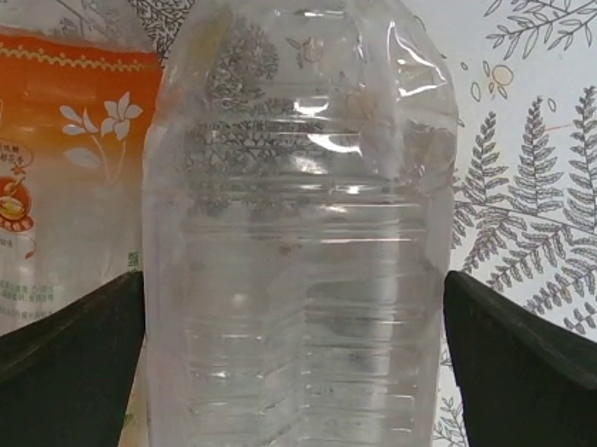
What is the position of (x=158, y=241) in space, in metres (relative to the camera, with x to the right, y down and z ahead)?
(-0.035, 0.004, 0.142)

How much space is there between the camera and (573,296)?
225 mm

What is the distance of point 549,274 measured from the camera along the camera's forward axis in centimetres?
22.2

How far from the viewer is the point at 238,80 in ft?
0.449

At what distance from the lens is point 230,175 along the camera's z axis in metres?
0.136

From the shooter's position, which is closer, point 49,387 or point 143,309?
point 49,387

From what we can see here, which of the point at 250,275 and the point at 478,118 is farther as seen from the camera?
the point at 478,118

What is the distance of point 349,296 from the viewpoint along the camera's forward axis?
146 millimetres

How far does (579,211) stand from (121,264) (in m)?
0.169

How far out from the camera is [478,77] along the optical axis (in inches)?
7.85

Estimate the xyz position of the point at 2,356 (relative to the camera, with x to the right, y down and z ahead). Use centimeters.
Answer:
(-4.7, 2.1, 8.8)

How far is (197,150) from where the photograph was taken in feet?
0.449

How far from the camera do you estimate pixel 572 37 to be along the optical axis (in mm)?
197

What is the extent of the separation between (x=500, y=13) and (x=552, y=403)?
15.2 centimetres

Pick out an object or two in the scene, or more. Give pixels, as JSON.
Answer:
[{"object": "clear bottle", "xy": [299, 237]}]

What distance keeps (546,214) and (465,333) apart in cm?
10.7

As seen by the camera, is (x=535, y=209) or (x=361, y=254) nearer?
(x=361, y=254)

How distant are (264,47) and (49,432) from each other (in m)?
0.095
